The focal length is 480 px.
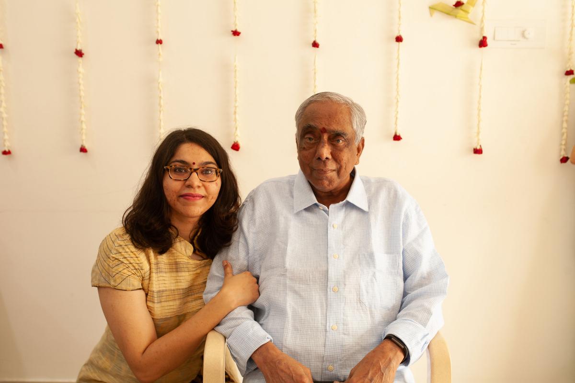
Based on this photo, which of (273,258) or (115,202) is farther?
(115,202)

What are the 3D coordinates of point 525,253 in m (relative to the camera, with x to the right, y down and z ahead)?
(1.20, 0.32, 2.40)

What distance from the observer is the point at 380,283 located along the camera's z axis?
160cm

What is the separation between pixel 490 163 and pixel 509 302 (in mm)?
716

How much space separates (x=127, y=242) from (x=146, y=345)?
340mm

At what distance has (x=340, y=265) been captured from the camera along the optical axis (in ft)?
5.22

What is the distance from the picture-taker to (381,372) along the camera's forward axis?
1424 millimetres

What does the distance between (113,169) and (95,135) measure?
0.19 m

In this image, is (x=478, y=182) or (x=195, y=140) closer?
(x=195, y=140)

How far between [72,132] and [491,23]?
6.95 ft

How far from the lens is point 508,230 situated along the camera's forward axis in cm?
239

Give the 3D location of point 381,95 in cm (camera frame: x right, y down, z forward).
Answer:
(46, -47, 233)

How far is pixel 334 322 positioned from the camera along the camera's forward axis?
1.55 m

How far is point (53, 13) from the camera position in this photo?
2305mm

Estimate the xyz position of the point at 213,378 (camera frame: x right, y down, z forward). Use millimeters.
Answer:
(-222, 565, 1438)

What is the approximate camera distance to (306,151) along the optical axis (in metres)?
1.64

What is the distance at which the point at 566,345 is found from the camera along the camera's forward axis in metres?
2.43

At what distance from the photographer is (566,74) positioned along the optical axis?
230 cm

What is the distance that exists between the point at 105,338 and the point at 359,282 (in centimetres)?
94

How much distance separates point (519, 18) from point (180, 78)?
1.67 meters
